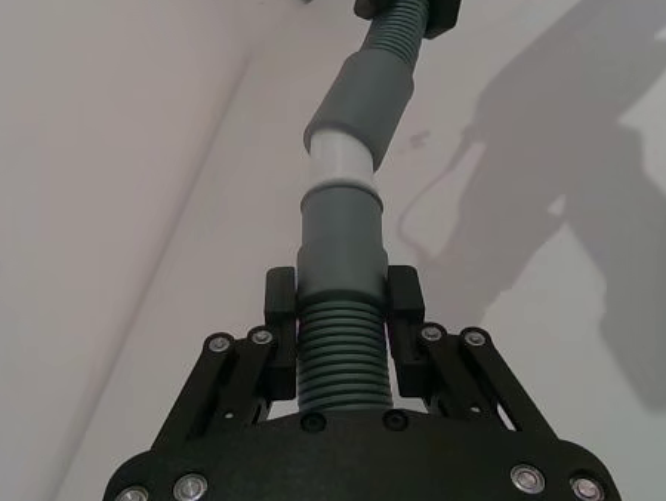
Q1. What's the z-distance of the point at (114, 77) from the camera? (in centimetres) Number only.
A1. 67.0

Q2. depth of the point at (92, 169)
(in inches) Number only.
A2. 24.4

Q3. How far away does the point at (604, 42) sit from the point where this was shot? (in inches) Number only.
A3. 16.1

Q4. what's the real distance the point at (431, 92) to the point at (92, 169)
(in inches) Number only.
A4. 14.5

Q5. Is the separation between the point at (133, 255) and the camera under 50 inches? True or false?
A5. true

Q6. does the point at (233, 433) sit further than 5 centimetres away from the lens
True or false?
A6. true

